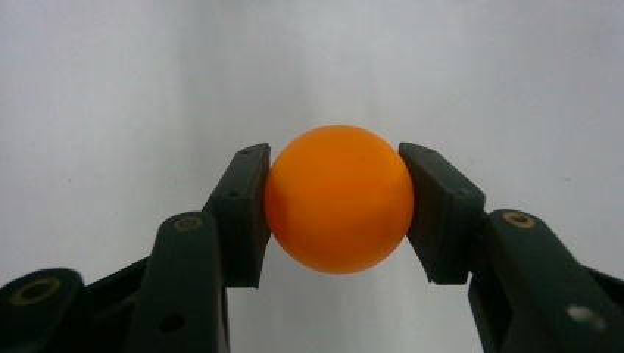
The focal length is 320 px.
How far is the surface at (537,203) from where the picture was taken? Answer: 16 centimeters.
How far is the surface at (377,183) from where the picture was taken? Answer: 8 centimeters.
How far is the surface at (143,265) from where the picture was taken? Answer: 7 centimeters.
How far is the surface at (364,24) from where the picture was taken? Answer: 16 centimeters.
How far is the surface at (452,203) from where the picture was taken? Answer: 7 centimeters.
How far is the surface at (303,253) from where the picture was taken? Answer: 9 centimeters.
